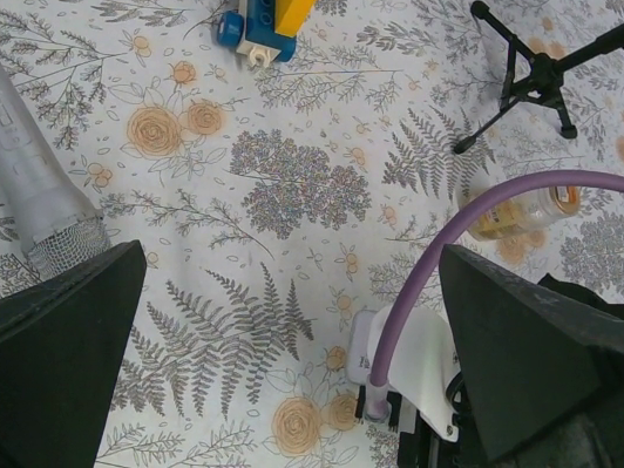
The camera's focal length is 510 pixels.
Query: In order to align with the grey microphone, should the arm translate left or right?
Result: Left.
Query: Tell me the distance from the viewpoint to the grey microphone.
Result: 283 millimeters.
